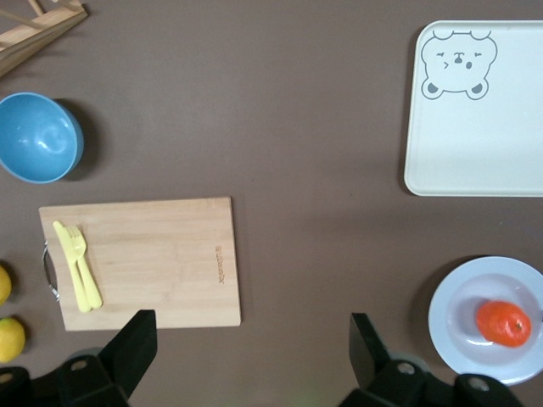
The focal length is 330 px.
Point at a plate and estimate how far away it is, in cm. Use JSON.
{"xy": [476, 146], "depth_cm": 53.1}
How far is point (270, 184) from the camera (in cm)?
55.4
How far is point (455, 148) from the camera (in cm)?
53.3
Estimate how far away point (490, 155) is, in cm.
53.4
